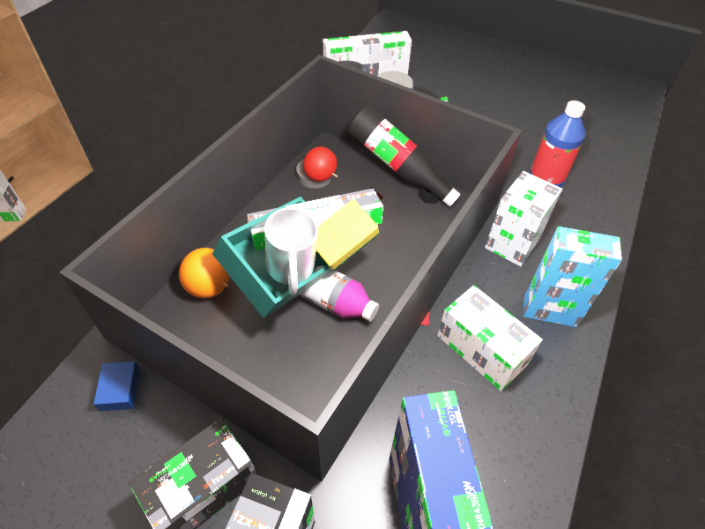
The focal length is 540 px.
Estimate the camera's range to the bottle at 560,145. Measure in centimetres.

96.9 cm

Range to pixel 435,159 (centimetres)?

102.4 cm

What's the length of the vector from pixel 269,513 to the block at 116,386 (centimetres)?

32.2 cm

Give the depth of the box at 571,276 relative to the camera. Measure in centimetres.

77.3 cm

The block at 116,386 vs pixel 269,513, which is nearer the lens?

pixel 269,513

camera to pixel 224,60 distance pls
Measure in centimetres.

247.9 cm

Guess how far pixel 368,387 is from the lens. Measure in centimetres.

70.9 cm

